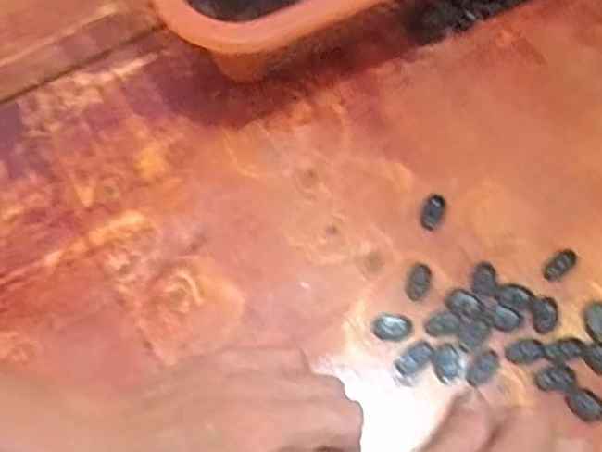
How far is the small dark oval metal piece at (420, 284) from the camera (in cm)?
37.0
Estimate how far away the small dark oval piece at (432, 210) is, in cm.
38.6
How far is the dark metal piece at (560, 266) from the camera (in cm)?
38.4
